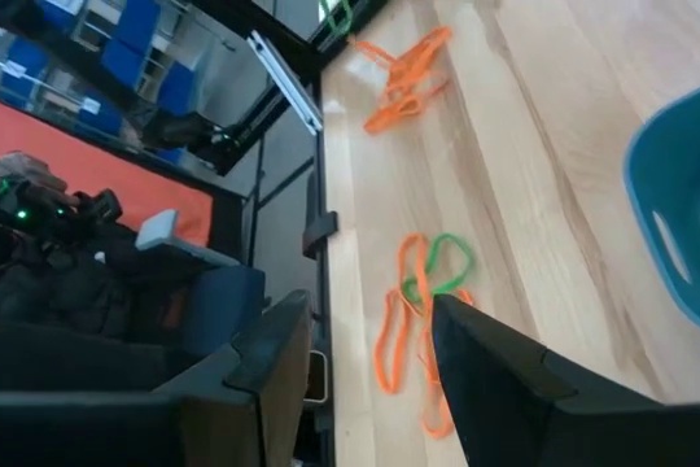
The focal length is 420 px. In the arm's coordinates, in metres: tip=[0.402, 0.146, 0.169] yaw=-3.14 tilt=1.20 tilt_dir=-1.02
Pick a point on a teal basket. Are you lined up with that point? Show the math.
Teal basket: at (687, 164)
Where the gripper would land, going straight down: (644, 393)
Offset right in the picture ≈ 0.059 m
Offset up in the picture ≈ 0.086 m
Picture right, in the arm's axes = (cos(yaw), sin(yaw)) = (cos(-3.14), sin(-3.14)) = (-1.000, -0.002)
Picture up, in the arm's axes = (-sin(yaw), cos(yaw)) = (0.002, -1.000)
Move = offset right · picture right + offset up · picture up = 0.059 · (-1.000, -0.002) + 0.086 · (0.002, -1.000) = (-0.059, -0.086) m
Goal = tip + move = (0.402, 0.146) + (-0.059, -0.086) = (0.343, 0.060) m
Distance to move = √((-0.059)² + (-0.086)²) = 0.104 m
Lined up (within 0.02 m)? 0.104 ≥ 0.02, so no
